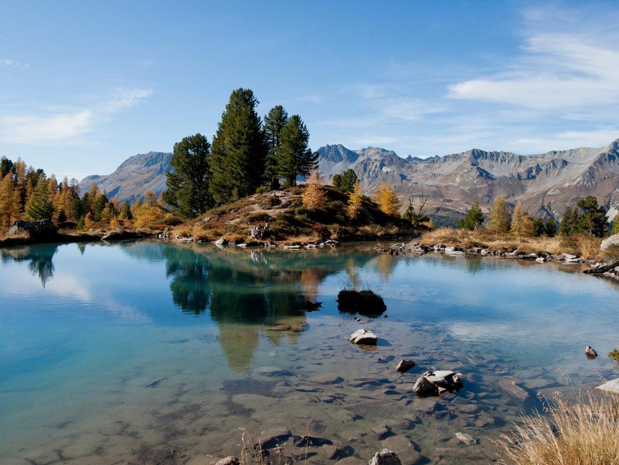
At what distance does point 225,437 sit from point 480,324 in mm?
13778

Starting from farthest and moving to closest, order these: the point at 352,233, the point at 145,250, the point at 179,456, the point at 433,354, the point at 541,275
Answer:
the point at 352,233 > the point at 145,250 > the point at 541,275 > the point at 433,354 > the point at 179,456

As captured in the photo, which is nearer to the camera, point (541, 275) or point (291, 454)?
point (291, 454)

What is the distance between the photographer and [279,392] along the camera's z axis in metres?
10.8

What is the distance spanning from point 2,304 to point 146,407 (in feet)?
54.6

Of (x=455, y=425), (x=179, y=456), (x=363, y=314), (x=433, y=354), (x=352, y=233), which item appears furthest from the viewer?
(x=352, y=233)

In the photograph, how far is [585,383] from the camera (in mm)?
11806

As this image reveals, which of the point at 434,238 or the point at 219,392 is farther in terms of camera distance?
the point at 434,238

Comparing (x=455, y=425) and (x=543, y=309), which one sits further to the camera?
(x=543, y=309)

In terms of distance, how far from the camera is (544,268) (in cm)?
3663

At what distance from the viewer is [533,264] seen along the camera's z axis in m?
39.6

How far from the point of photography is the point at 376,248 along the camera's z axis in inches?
2094

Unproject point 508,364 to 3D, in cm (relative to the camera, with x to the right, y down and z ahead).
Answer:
(656, 437, 1331)

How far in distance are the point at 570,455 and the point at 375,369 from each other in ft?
23.6

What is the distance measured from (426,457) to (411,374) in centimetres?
420

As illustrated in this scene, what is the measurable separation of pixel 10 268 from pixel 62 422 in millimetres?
31417

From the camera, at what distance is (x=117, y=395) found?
10.6m

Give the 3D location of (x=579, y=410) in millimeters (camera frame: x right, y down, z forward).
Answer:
(4419, 2908, 6608)

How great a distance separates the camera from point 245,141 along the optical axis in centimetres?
7169

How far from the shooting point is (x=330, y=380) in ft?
38.3

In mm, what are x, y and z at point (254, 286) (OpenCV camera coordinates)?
(-3715, 3649, 26609)

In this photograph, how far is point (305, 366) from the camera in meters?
12.8

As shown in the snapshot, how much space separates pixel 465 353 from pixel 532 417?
15.1ft
